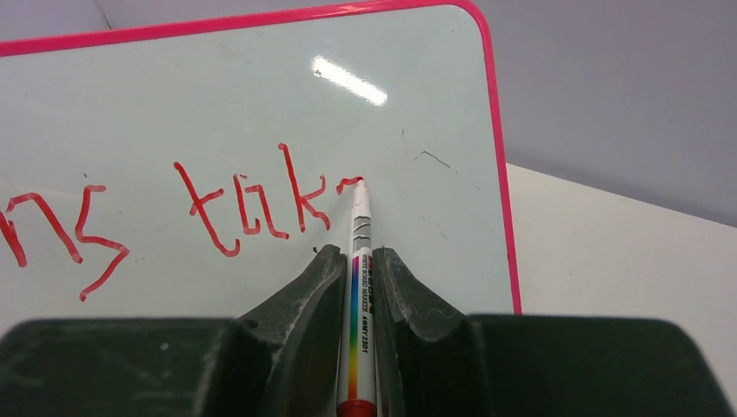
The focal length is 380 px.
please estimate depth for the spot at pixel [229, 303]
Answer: 192 mm.
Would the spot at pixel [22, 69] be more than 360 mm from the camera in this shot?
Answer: No.
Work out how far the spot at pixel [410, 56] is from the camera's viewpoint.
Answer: 183 mm.
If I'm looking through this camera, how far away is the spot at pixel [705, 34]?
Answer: 314 mm.
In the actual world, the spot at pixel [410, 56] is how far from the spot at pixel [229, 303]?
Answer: 153 mm.
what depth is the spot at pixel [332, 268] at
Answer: 114 mm.
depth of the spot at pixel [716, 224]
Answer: 428 mm.
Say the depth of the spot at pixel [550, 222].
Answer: 422 mm.
